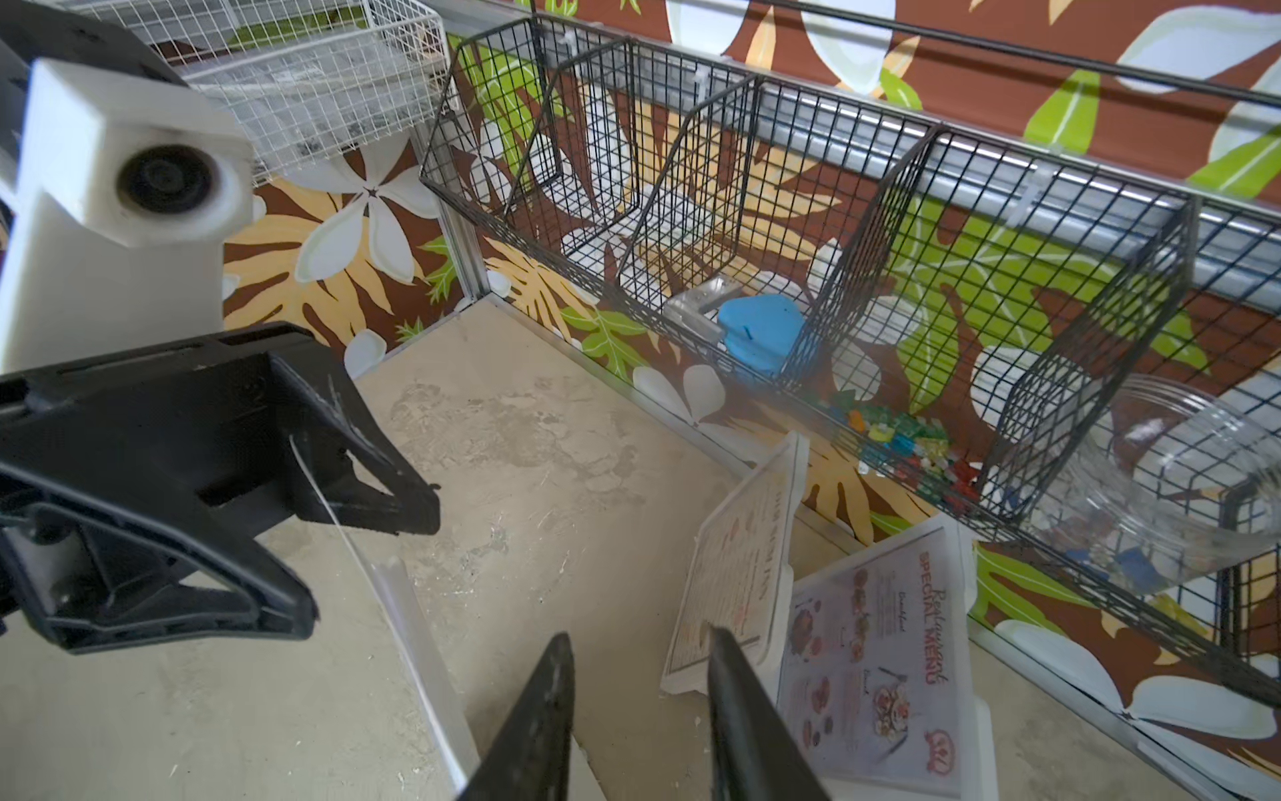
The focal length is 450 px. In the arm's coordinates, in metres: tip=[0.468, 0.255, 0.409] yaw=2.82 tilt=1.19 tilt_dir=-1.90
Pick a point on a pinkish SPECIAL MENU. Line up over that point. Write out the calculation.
Pinkish SPECIAL MENU: at (881, 657)
Where the gripper would land: (632, 788)
Offset right in the image ≈ 0.176 m
Offset up in the image ≈ 0.062 m
Image right, in the arm's axes = (cos(yaw), sin(yaw)) = (cos(2.82), sin(2.82)) = (-0.949, 0.316)
Image up, in the arm's axes = (-sin(yaw), cos(yaw)) = (-0.316, -0.949)
Move = offset right × image right + offset up × image up = 0.176 × (-0.949, 0.316) + 0.062 × (-0.316, -0.949) = (-0.187, -0.003) m
Goal = tip + move = (0.468, 0.255) + (-0.187, -0.003) = (0.281, 0.252) m
Distance to move = √((-0.187)² + (-0.003)²) = 0.187 m
Already lined up (within 0.02 m)? 0.187 ≥ 0.02, so no
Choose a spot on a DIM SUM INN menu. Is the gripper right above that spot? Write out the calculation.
DIM SUM INN menu: at (748, 553)
Where the gripper would land: (632, 788)
Offset right in the image ≈ 0.086 m
Offset up in the image ≈ 0.124 m
Image right, in the arm's axes = (cos(yaw), sin(yaw)) = (cos(2.82), sin(2.82)) = (-0.949, 0.316)
Image up, in the arm's axes = (-sin(yaw), cos(yaw)) = (-0.316, -0.949)
Move = offset right × image right + offset up × image up = 0.086 × (-0.949, 0.316) + 0.124 × (-0.316, -0.949) = (-0.121, -0.090) m
Goal = tip + move = (0.468, 0.255) + (-0.121, -0.090) = (0.347, 0.165) m
Distance to move = √((-0.121)² + (-0.090)²) = 0.151 m
Lined up (within 0.02 m)? 0.151 ≥ 0.02, so no
